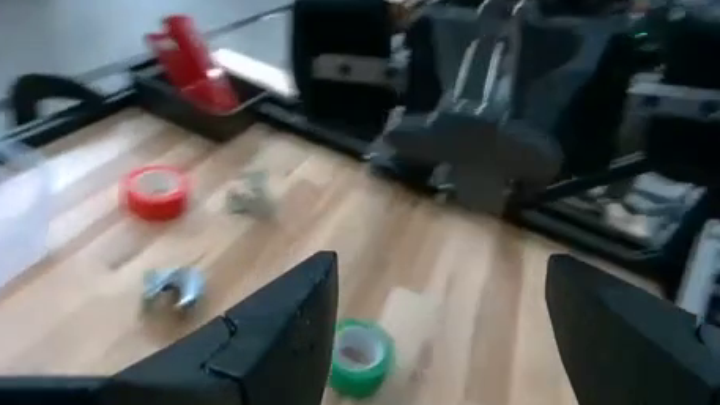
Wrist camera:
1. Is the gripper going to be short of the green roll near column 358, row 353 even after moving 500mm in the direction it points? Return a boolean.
False
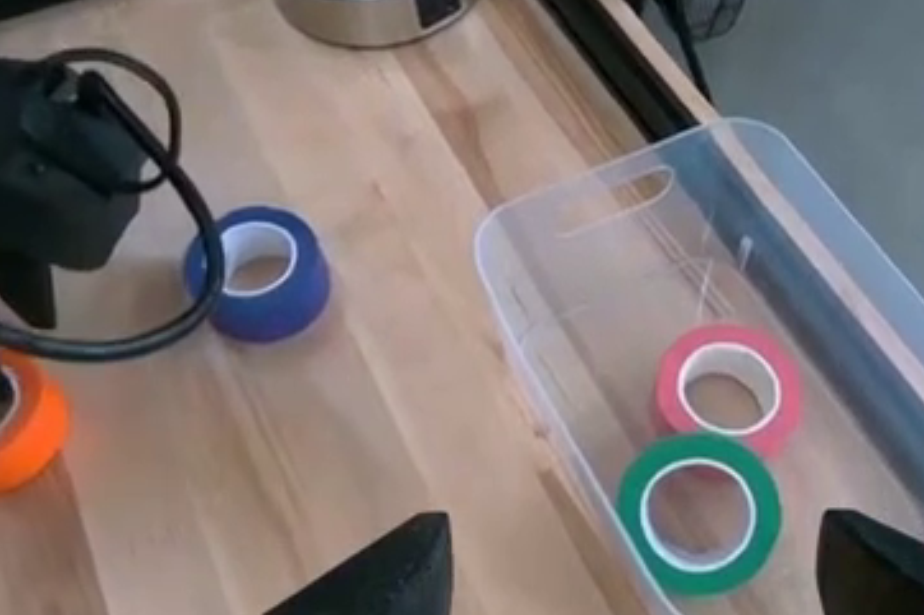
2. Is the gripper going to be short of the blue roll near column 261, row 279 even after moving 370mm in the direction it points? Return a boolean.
False
